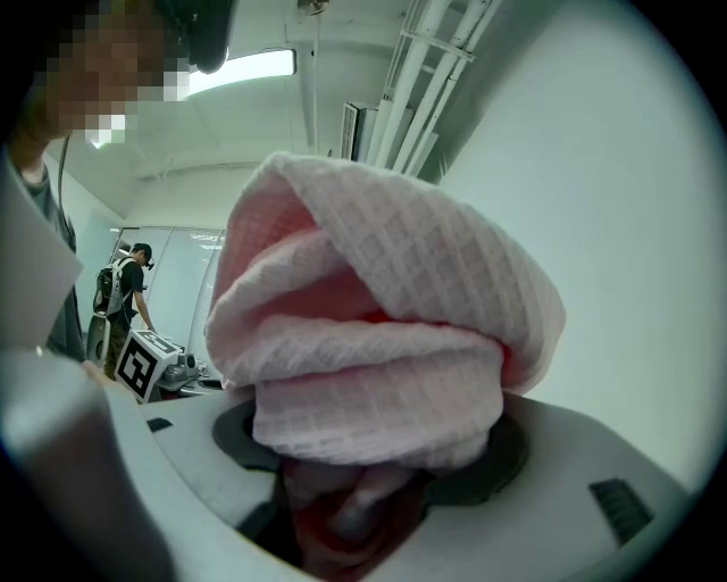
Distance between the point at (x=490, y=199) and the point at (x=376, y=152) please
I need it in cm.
Roughly 107.3 cm.
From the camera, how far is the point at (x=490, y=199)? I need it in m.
The depth is 0.689 m.
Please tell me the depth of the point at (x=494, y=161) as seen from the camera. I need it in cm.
Estimated at 63.7 cm.
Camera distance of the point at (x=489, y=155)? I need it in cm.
Maybe 67.3 cm.
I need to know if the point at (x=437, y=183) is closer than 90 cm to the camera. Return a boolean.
False
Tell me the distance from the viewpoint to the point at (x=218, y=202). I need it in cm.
I'd say 164.5 cm.
